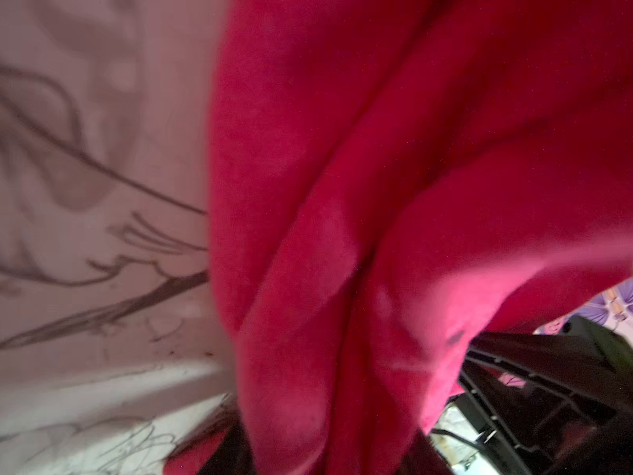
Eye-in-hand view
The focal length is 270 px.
**how far away is the point at (211,392) from the camera in this shot
Use mm.**
83 millimetres from the camera.

**How much distance separates the camera from the point at (514,454) (mm)?**
Around 138 millimetres.

**If I'm looking through this camera, how far away is the point at (419,418) (mm)?**
The depth is 69 millimetres.

**Give the depth of the point at (167,226) relative to the camera. Use mm.**
The camera is 46 millimetres from the point at (167,226).

**Does the gap between the lens and the point at (78,433) exceed 30 millimetres? Return a boolean.**
true

**Estimate the camera's range to the point at (147,394). Use mm.**
68 millimetres, roughly.

**what is distance of the point at (116,117) to the camera
Use mm.**
35 millimetres, roughly.

**Work out how far the point at (514,454) is from the point at (211,392). Use mm.**
Best guess: 160 millimetres.

